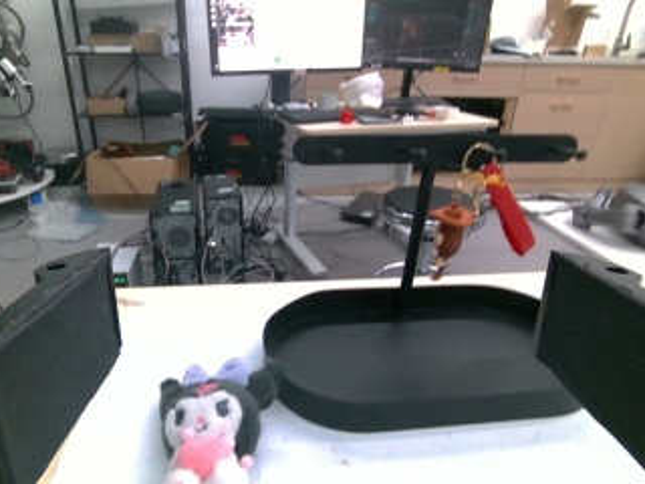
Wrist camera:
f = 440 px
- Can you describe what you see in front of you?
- I see a white tabletop in a cluttered workspace, with a small plush toy beside a black stand that has keychains hanging from its bar, and monitors and computer equipment in the background.
- What is the depth value of the small black-and-white plush toy at (210, 422)? Reply in plain English.
- 26 centimeters or so.
- Is the spot at pixel (188, 81) further back in the scene than the black oval tray at (420, 368)? Answer yes or no.
- yes
- Need depth of the red tag at (508, 210) from the camera. Reply in plain English.
- I'd estimate 37 centimeters.
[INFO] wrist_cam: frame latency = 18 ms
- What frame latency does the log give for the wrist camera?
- The log gives a frame latency of 18 ms.
- What's the as-the-crow-flies distance from the small black-and-white plush toy at (210, 422) to the spot at pixel (192, 103)? Reply in plain English.
- roughly 300 centimeters
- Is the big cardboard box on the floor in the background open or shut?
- The cardboard box is open.
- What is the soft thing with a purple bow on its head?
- It is a small plush toy with a black hood and a white face.
